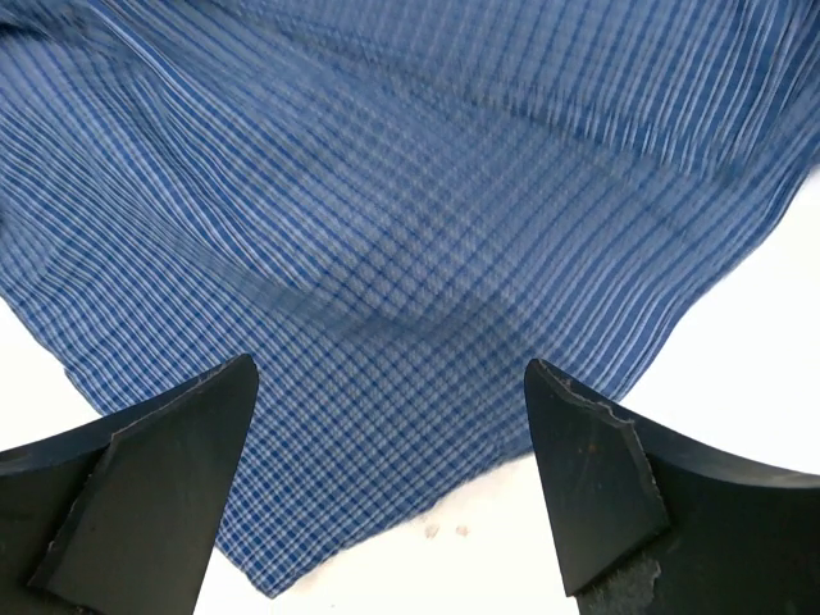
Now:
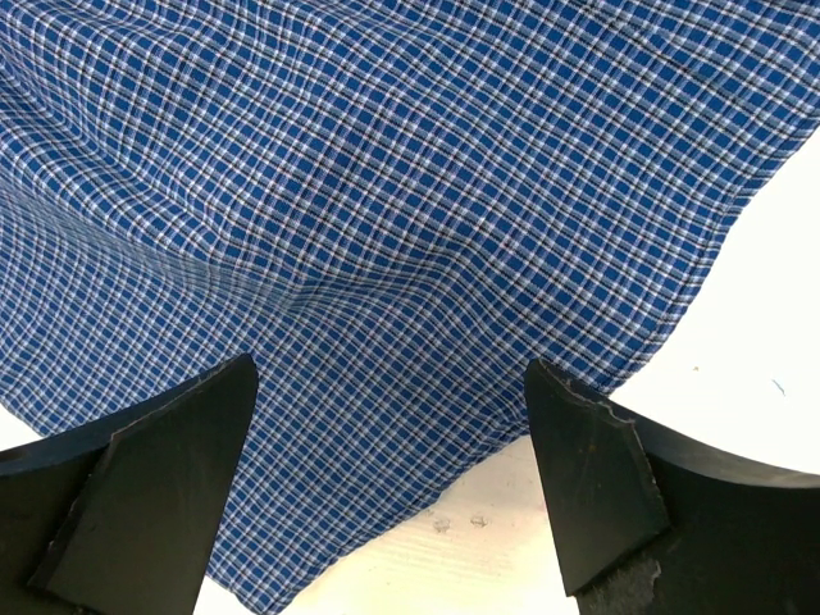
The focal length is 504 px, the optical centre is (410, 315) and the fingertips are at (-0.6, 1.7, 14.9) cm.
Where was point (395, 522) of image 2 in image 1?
[394, 523]
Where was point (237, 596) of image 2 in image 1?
[247, 574]
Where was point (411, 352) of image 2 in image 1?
[432, 385]
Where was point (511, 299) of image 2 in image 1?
[518, 353]
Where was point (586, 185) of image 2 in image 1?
[581, 278]
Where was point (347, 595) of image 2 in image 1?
[340, 585]
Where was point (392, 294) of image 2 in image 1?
[428, 338]
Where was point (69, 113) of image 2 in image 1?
[204, 163]
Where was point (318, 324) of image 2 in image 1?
[362, 353]
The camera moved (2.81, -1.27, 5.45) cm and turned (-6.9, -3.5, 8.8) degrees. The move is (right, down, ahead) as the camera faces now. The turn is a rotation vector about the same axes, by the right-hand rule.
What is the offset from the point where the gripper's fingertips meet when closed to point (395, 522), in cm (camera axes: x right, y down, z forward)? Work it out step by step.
Same point in image 1: (394, 523)
Lens distortion: small
With the camera's turn undone = (394, 523) rotated by (6.9, 3.5, -8.8) degrees = (451, 453)
Shift in y = 453 − 522 = -69 px
Pixels from centre = 453 − 315 = 138 px
Depth = (focal length × move down − pixels from centre × move ahead) ÷ shift = (504 × (-1.27) − 138 × 5.45) ÷ (-69) = (-640.08 − 752.1) ÷ (-69) = -1392.18 ÷ (-69) = 20.2 cm
Right of the camera = (x − centre x) × depth ÷ focal length = (395 − 410) × 20.2 ÷ 504 = -0.6 cm
Down from the camera = (y − centre y) × depth ÷ focal length = (522 − 315) × 20.2 ÷ 504 = 8.3 cm
From the fingertips = (right, down, depth) − fingertips = (-0.6, 8.3, 20.2) − (-0.6, 1.7, 14.9) = (0.0, 6.6, 5.3) cm
Between the fingers? no
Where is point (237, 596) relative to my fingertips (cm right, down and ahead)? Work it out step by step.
Same point in image 1: (247, 574)
Lens distortion: small
With the camera's turn undone = (247, 574) rotated by (6.9, 3.5, -8.8) degrees = (322, 516)
Shift in x = 322 − 237 = 85 px
Pixels from centre = 322 − 410 = -88 px
Depth = (focal length × move right − pixels from centre × move ahead) ÷ shift = (504 × 2.81 − (-88) × 5.45) ÷ 85 = (1416.24 − (-479.6)) ÷ 85 = 1895.84 ÷ 85 = 22.3 cm
Right of the camera ≈ -7.8 cm
Down from the camera ≈ 12.6 cm
From the fingertips = (right, down, depth) − fingertips = (-7.8, 12.6, 22.3) − (-0.6, 1.7, 14.9) = (-7.2, 10.9, 7.4) cm
Between the fingers? no
